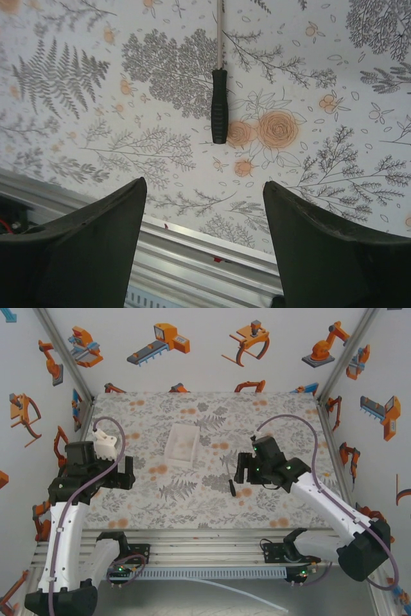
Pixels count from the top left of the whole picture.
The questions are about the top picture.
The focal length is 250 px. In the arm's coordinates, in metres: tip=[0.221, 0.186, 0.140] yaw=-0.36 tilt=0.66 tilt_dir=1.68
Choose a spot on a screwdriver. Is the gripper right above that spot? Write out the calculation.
Screwdriver: at (219, 106)
Going straight down, the gripper lands at: (246, 137)
Offset right in the image ≈ -0.026 m
Offset up in the image ≈ 0.034 m
Image right, in the arm's axes = (cos(yaw), sin(yaw)) = (cos(-0.36), sin(-0.36)) = (0.936, -0.352)
Image up, in the arm's axes = (-sin(yaw), cos(yaw)) = (0.352, 0.936)
Move = offset right × image right + offset up × image up = -0.026 × (0.936, -0.352) + 0.034 × (0.352, 0.936) = (-0.012, 0.041) m
Goal = tip + move = (0.221, 0.186) + (-0.012, 0.041) = (0.209, 0.227) m
Distance to move = √((-0.012)² + 0.041²) = 0.043 m
Lined up (within 0.02 m)? 0.043 ≥ 0.02, so no
